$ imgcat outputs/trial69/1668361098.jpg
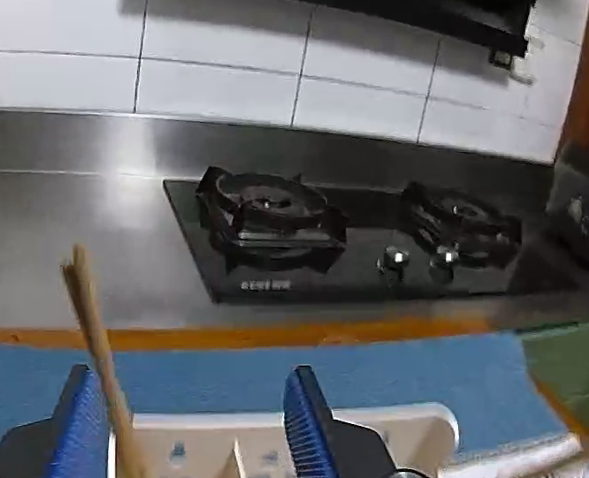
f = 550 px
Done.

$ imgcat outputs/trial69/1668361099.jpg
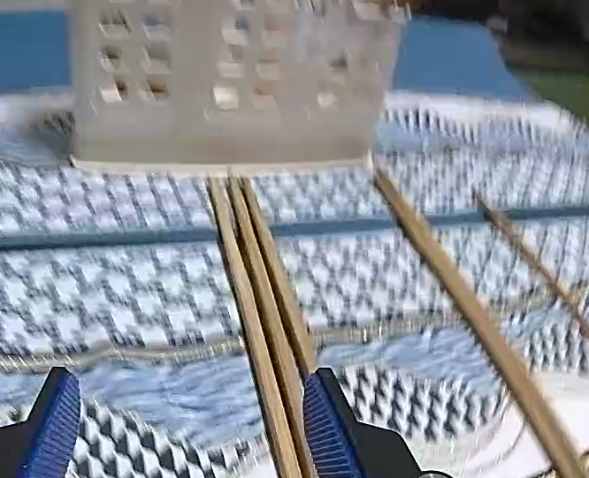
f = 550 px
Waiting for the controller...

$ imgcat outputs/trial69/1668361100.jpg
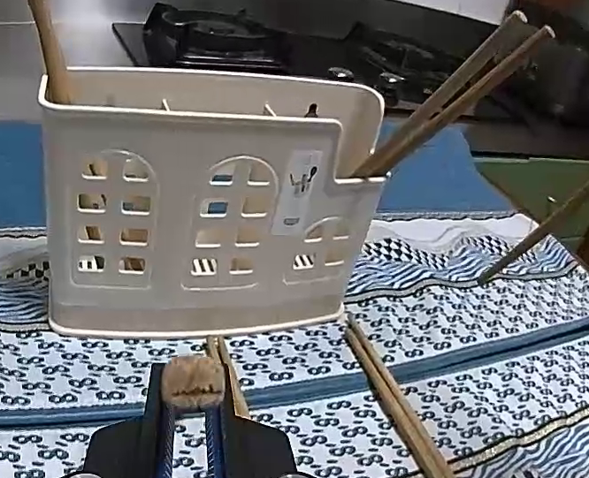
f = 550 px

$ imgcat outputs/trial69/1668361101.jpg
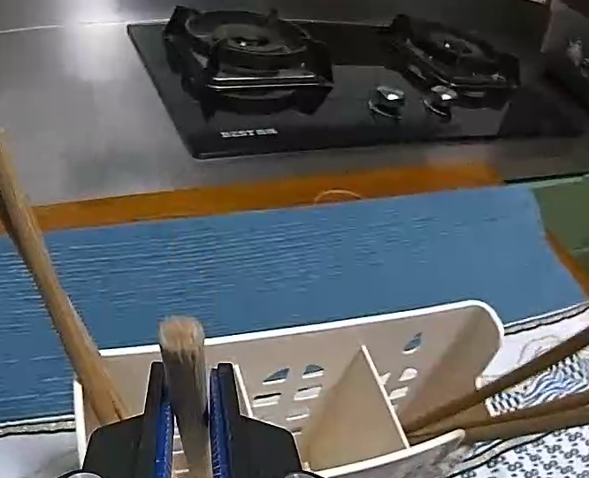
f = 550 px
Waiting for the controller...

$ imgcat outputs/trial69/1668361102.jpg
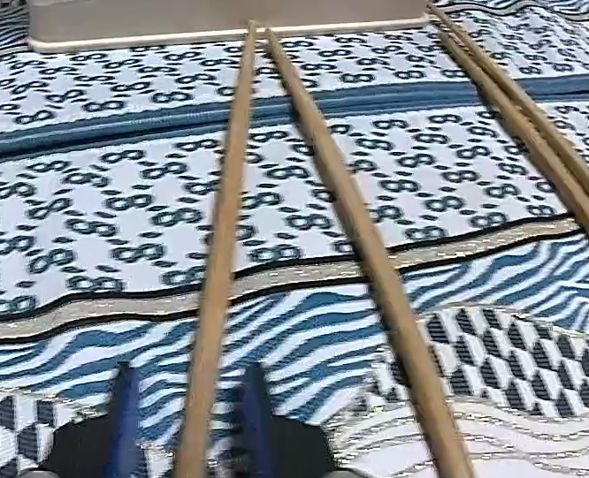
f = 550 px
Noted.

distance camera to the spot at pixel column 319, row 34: 9.2 in
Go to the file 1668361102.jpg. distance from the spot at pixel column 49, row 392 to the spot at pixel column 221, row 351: 1.7 in
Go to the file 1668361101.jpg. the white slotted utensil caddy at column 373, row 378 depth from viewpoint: 9.6 in
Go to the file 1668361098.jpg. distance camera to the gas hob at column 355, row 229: 39.3 in
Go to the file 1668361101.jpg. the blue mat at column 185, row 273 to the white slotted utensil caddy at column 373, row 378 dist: 8.6 in
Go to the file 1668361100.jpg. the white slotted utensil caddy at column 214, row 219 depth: 11.0 in
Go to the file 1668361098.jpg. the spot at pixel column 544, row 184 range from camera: 57.3 in
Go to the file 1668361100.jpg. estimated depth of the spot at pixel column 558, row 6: 52.2 in
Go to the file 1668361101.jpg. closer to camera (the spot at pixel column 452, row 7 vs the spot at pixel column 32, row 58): The spot at pixel column 32, row 58
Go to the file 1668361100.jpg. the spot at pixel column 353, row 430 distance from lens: 11.6 in
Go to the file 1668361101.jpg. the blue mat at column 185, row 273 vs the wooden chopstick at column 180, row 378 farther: The blue mat
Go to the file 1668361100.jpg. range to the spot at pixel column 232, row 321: 12.9 in
